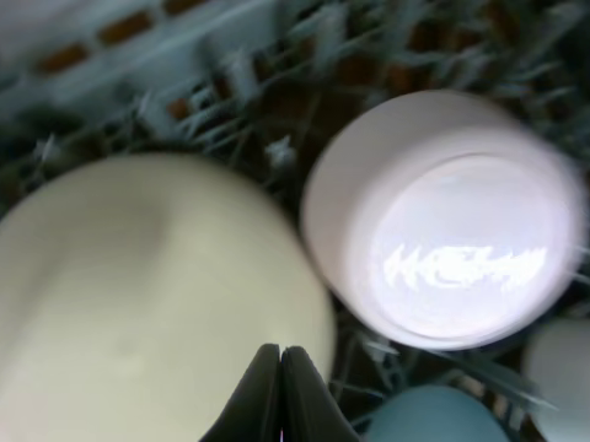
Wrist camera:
the spot at pixel (440, 194) depth value:
149 millimetres
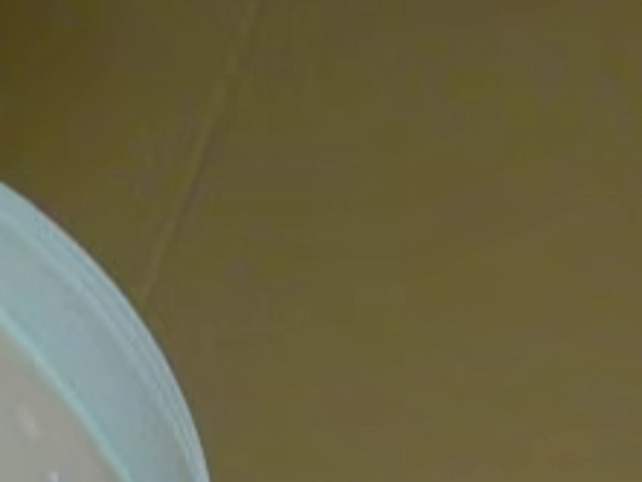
the spot at pixel (448, 161) depth value:
393 millimetres
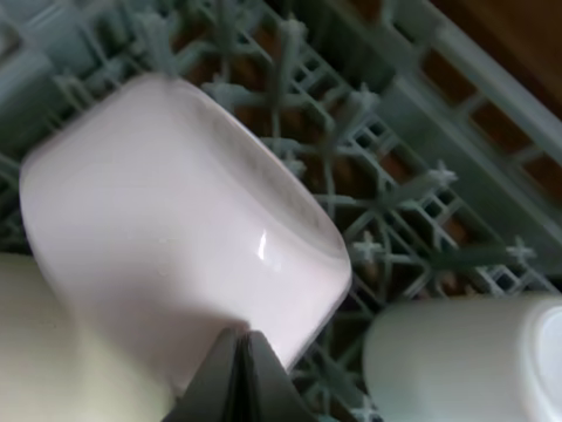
the spot at pixel (539, 272) depth value:
274 millimetres
